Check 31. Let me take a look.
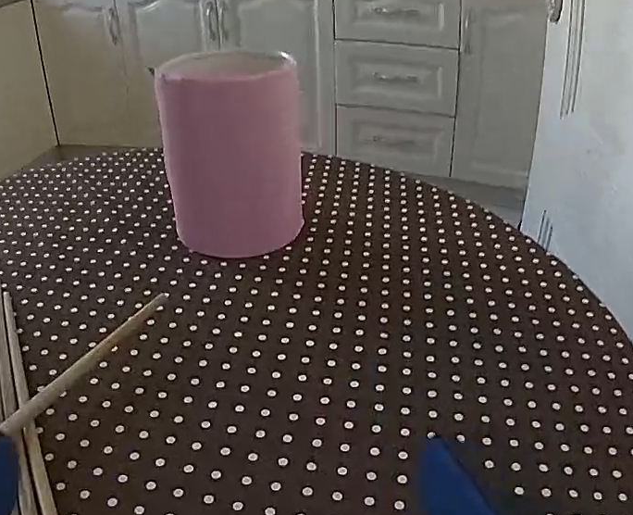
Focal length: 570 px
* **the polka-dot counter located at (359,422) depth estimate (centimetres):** 22
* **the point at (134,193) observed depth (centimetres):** 40
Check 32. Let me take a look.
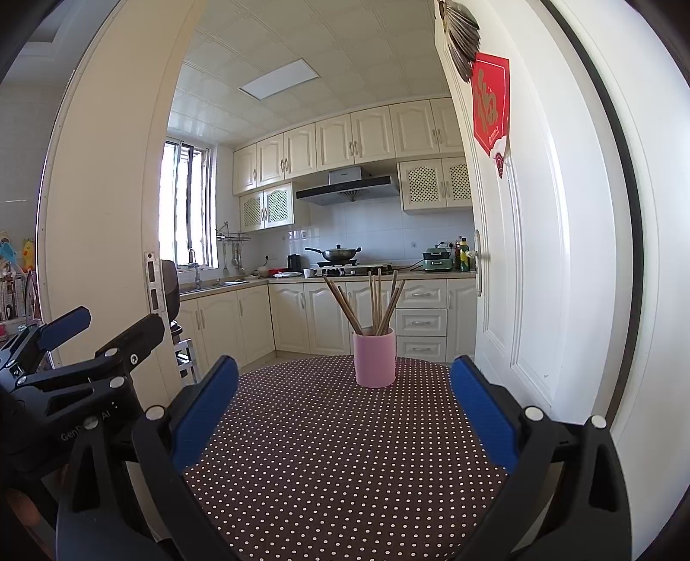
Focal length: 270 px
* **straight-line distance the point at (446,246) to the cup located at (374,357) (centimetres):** 205
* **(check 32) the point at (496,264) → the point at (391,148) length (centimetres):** 167
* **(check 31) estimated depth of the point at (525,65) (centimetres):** 161
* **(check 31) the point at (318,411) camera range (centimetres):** 23
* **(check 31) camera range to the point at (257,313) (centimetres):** 29
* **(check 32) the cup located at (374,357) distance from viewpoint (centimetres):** 48
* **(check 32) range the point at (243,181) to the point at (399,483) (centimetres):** 298
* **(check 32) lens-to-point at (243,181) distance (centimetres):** 264
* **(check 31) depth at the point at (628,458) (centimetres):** 20
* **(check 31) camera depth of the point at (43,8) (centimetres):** 189
